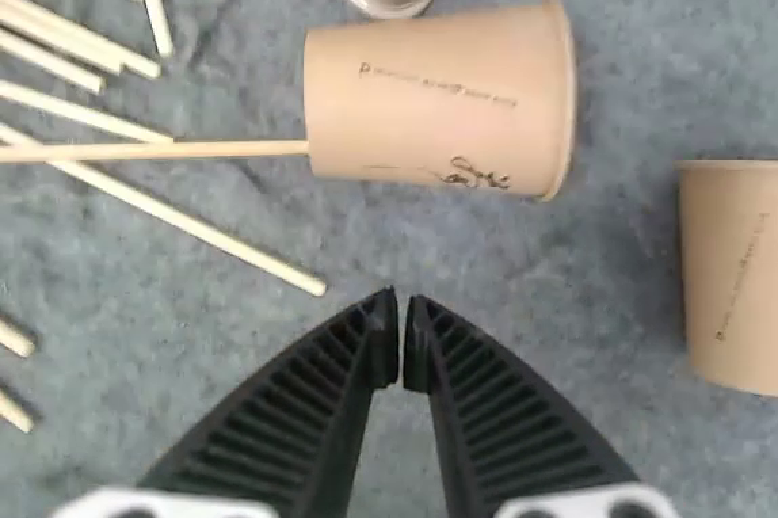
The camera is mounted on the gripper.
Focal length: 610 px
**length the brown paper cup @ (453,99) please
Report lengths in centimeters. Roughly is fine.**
Somewhere around 9 centimeters.

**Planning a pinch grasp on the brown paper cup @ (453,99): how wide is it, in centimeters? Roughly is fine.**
Looks like 6 centimeters.

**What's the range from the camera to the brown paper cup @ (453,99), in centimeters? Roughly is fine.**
Roughly 19 centimeters from the viewpoint.

